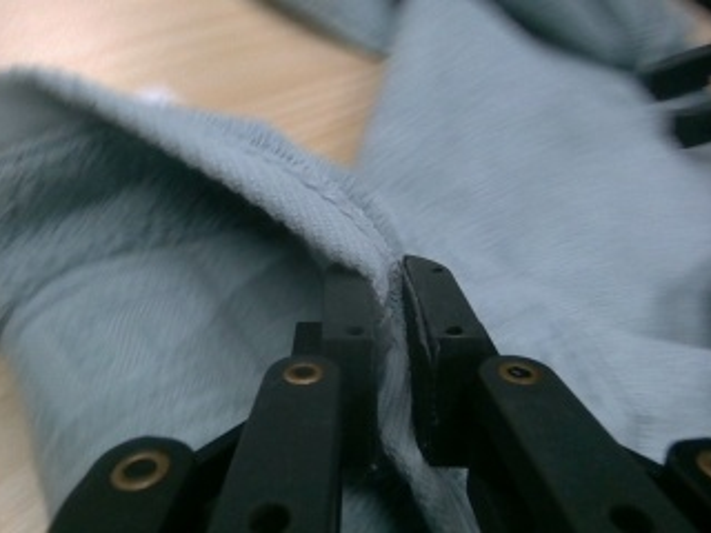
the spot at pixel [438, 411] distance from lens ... 78 millimetres
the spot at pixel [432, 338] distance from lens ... 78 millimetres
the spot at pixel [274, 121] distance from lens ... 183 millimetres
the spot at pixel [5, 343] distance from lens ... 94 millimetres
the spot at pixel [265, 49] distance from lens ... 204 millimetres
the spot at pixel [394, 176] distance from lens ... 175 millimetres
